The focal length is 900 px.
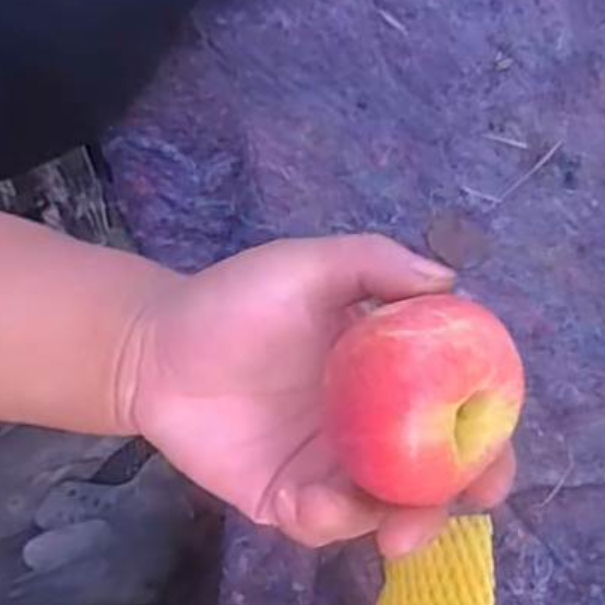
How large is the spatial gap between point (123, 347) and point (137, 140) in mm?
350

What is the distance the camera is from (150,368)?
366mm

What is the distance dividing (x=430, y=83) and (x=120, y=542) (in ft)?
1.343

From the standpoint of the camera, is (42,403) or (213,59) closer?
(42,403)

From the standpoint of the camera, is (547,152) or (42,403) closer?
(42,403)

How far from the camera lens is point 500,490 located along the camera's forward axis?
0.311 meters

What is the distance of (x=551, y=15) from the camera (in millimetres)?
695

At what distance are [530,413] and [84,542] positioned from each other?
0.271 m

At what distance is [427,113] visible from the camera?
685mm

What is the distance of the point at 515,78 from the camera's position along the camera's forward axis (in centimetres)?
67.8

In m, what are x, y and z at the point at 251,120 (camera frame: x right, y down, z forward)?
(-0.035, -0.132, 0.696)

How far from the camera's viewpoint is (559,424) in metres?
0.534

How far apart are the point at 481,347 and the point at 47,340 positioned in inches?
6.91

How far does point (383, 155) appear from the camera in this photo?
683 mm

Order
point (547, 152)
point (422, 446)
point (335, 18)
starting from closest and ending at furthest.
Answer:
point (422, 446) < point (547, 152) < point (335, 18)

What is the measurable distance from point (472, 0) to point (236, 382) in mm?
470

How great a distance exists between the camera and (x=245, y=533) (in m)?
0.495

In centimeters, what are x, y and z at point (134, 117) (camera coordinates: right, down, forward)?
(-12.0, -13.3, 70.6)

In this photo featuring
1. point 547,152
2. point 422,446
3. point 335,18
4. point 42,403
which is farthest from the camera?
point 335,18

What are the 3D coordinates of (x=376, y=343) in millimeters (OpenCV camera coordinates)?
(24, 14, 295)

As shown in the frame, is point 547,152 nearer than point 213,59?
Yes

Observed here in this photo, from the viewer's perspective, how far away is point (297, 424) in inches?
14.28

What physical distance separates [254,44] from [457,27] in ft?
0.510
